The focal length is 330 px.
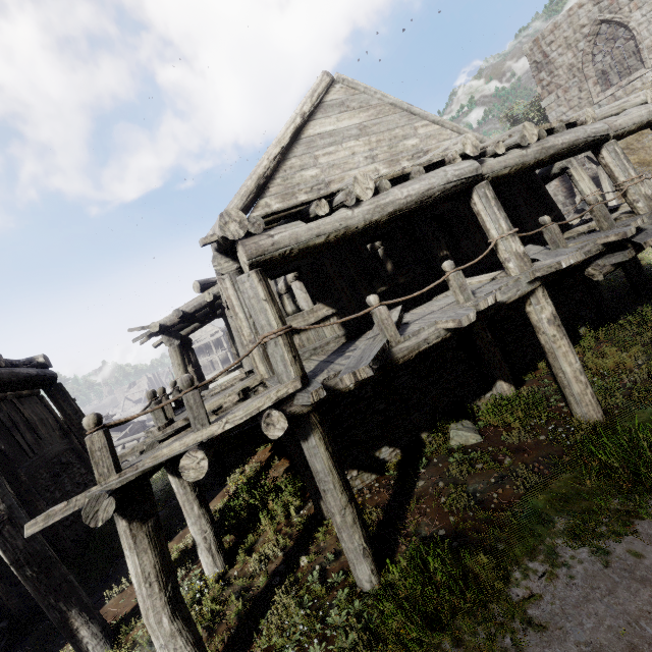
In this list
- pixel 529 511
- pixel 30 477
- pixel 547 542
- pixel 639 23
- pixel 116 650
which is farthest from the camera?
pixel 639 23

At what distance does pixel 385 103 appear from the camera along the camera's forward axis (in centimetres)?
847

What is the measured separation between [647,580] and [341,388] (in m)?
3.46

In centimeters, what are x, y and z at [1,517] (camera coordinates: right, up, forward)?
(-483, -285, 486)

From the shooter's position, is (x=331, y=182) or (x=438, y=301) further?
(x=331, y=182)

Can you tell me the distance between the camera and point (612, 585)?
308cm

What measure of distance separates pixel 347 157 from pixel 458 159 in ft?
10.0

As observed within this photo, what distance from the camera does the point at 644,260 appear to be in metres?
13.7

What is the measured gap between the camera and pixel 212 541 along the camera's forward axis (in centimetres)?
586

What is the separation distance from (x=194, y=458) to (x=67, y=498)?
1090 cm

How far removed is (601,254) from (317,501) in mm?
7732

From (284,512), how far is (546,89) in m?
23.1

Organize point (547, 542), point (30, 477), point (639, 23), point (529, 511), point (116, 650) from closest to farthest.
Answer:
point (547, 542) → point (529, 511) → point (116, 650) → point (30, 477) → point (639, 23)

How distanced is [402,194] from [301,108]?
418 cm

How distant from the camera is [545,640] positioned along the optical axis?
2891 mm

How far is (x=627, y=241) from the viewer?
6793mm

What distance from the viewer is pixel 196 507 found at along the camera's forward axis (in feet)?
19.2

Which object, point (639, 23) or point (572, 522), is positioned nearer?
point (572, 522)

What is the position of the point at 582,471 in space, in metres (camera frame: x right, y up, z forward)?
(3.67, -2.08, 4.67)

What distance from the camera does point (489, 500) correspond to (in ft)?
16.6

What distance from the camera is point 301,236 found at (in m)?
4.86

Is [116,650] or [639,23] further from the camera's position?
[639,23]

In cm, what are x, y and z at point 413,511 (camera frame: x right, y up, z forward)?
(147, -313, 549)
